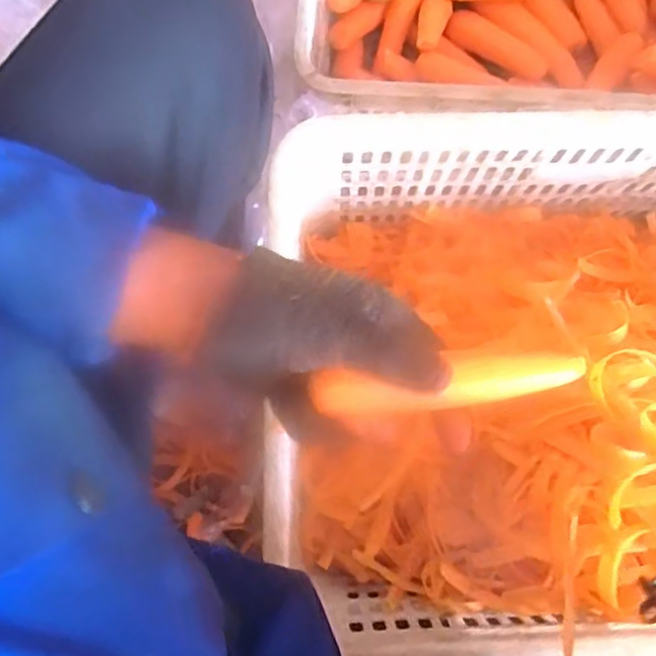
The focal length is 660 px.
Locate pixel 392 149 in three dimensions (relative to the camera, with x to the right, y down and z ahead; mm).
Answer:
(57, -160, 577)

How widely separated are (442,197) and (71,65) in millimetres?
404

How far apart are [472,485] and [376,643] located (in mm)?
161

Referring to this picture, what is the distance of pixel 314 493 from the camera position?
0.645 metres

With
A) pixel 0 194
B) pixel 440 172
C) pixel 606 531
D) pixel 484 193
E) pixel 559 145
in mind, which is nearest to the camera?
pixel 0 194

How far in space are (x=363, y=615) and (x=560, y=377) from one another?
0.331m

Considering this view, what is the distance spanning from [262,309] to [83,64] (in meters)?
0.234

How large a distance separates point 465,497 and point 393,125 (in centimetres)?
33.3

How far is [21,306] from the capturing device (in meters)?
0.314

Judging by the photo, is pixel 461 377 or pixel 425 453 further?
pixel 425 453

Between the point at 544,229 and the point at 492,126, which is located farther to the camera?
the point at 544,229

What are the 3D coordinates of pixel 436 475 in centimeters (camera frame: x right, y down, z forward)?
(9.9, 13.2, 61.7)

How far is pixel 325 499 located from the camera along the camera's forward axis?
2.109 ft

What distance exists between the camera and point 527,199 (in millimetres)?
715

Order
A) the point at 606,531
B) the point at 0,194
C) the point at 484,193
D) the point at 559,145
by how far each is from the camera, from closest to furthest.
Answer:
the point at 0,194
the point at 606,531
the point at 559,145
the point at 484,193

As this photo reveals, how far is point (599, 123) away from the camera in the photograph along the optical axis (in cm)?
55.1

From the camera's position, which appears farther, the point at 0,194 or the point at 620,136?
the point at 620,136

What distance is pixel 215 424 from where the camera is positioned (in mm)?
768

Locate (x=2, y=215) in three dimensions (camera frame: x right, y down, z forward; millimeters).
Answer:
(-153, -54, 314)

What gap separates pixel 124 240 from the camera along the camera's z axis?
327mm

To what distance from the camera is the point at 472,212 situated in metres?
0.741

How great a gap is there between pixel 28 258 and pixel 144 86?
0.555 feet

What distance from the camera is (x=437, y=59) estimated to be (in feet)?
2.679
